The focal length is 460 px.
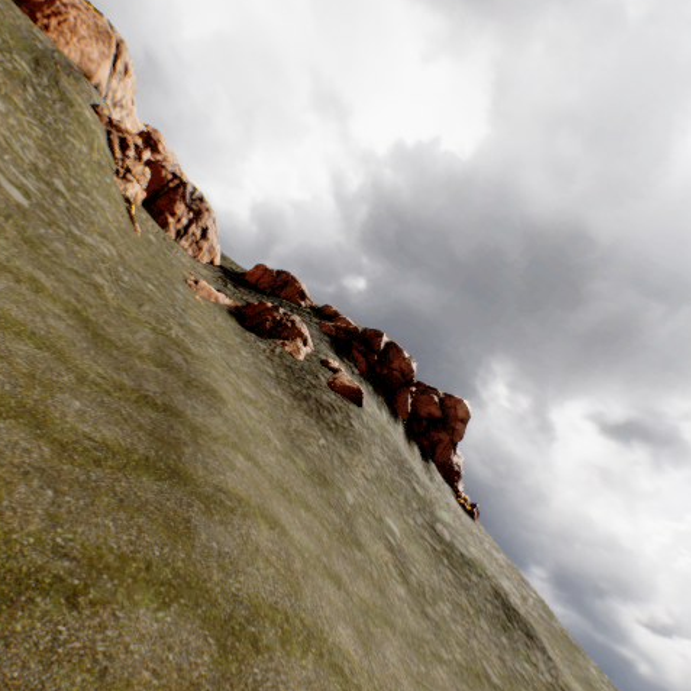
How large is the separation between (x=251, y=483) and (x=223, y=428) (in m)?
2.52

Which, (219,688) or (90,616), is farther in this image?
(219,688)

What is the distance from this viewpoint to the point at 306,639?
8.70 m

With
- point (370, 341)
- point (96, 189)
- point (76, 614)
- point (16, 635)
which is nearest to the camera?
point (16, 635)

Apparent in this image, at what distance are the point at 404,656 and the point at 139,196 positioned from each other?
3303 centimetres

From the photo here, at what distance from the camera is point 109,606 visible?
6158 mm

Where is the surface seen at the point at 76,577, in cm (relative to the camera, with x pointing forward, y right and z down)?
(622, -360, 310)

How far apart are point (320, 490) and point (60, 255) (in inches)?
501

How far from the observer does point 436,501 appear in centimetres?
3007

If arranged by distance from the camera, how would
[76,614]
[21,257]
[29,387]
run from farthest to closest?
[21,257] → [29,387] → [76,614]

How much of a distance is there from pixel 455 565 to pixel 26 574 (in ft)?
73.9

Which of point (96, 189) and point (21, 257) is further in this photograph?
point (96, 189)

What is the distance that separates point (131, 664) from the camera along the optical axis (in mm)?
5687

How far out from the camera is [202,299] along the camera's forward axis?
31086 millimetres

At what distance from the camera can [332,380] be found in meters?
31.4

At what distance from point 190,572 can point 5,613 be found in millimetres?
2867

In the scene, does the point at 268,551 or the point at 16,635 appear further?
the point at 268,551

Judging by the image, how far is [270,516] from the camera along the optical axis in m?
11.6

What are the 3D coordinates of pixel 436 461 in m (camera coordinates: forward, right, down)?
(47.80, 9.44, 12.05)

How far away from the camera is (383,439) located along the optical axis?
30.4m

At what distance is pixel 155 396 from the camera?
12992 millimetres

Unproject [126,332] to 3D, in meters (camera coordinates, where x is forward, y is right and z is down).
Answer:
(15.58, -7.31, -0.42)

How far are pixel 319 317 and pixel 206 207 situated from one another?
14588 mm
